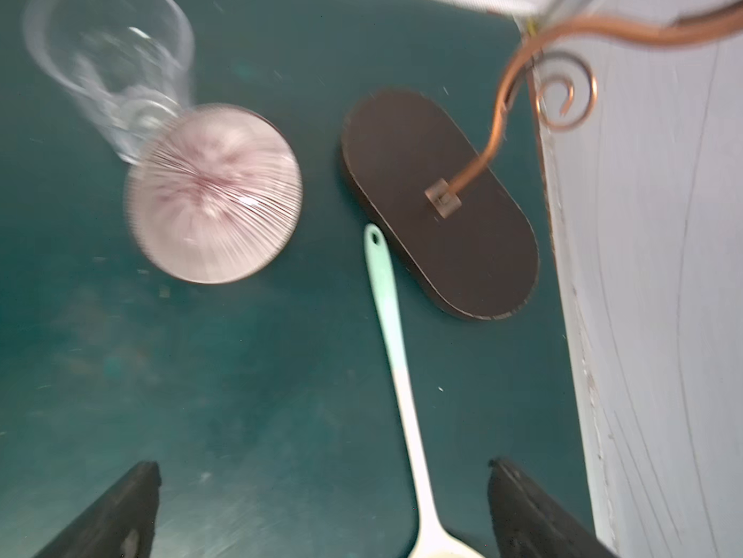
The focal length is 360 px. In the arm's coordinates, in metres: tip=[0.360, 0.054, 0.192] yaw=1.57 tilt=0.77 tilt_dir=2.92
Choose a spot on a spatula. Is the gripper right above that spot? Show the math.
Spatula: pixel (400, 386)
Going straight down, the gripper lands at: (270, 421)
Offset right in the image ~ 0.099 m
Offset up in the image ~ 0.024 m
Image right, in the arm's axes = (cos(yaw), sin(yaw)) = (cos(1.57), sin(1.57)) = (0.001, 1.000)
Image up, in the arm's axes = (-sin(yaw), cos(yaw)) = (-1.000, 0.001)
Move = offset right * image right + offset up * image up = 0.099 * (0.001, 1.000) + 0.024 * (-1.000, 0.001) = (-0.024, 0.099) m
New position = tip + move = (0.360, 0.054) + (-0.024, 0.099) = (0.336, 0.153) m
Distance to move = sqrt((-0.024)**2 + 0.099**2) = 0.102 m
Lined up (within 0.02 m)? 0.102 >= 0.02, so no
